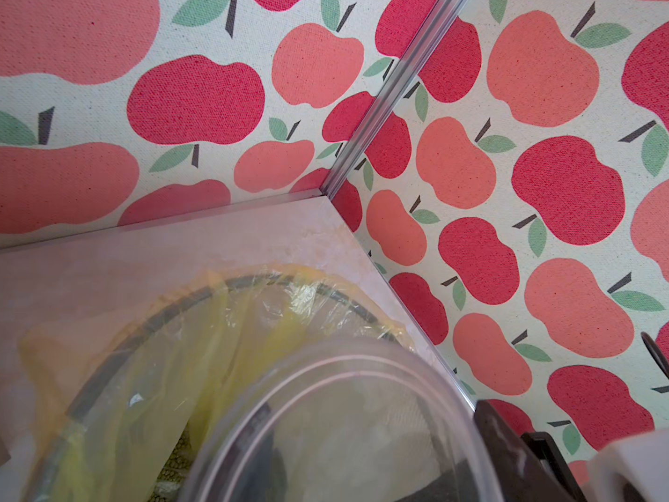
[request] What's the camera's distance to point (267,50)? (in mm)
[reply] 441 mm
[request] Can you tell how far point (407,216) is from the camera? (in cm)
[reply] 72.2 cm
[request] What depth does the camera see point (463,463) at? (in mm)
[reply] 77 mm
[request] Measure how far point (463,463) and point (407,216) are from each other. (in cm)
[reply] 67.2 cm
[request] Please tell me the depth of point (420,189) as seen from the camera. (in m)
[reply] 0.681 m
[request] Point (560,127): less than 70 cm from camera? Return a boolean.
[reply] true
